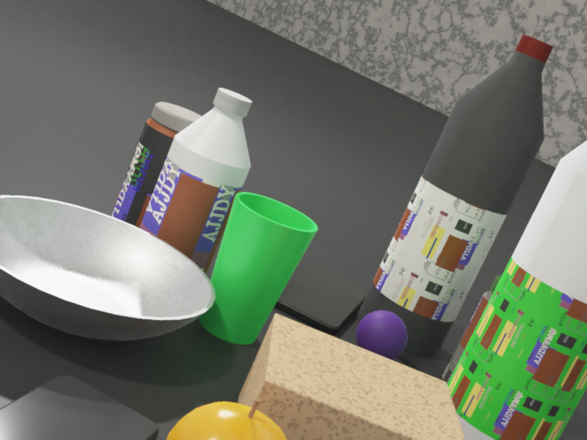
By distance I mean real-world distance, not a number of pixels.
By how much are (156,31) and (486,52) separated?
6.903ft

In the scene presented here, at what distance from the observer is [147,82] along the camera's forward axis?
5.478ft

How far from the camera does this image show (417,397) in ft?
1.807

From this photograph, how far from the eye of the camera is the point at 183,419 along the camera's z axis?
44.7 centimetres

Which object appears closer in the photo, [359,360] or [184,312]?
[359,360]

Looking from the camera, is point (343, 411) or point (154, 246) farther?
point (154, 246)

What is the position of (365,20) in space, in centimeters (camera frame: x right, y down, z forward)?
(37.9, -105.4, 461.8)

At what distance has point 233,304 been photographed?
67.5 centimetres

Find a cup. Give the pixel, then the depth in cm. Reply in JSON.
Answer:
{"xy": [254, 265], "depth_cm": 66.3}

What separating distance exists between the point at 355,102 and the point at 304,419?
257.9 centimetres

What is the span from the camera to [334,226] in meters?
1.186

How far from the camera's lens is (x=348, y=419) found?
0.491m

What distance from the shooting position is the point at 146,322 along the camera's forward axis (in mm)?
558

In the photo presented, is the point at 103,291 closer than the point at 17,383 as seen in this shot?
No

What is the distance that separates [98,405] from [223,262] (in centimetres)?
19.5

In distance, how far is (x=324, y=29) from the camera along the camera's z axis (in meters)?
4.775

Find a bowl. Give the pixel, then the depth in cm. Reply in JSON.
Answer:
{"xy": [95, 273], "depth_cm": 68.6}

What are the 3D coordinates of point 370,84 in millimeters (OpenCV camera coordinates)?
(365, -644, 4152)

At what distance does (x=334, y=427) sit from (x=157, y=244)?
0.269 meters
